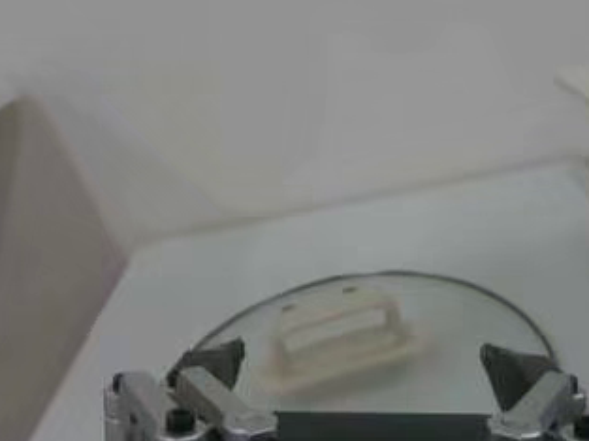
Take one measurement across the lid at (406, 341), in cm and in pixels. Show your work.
True size ≈ 26.6 cm
Edges: (206, 338), (548, 344)
Size in the image = √((548 − 206)² + (344 − 338)²) = 342 px
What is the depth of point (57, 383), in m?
0.79
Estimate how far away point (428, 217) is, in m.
0.63
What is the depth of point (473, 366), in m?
0.42
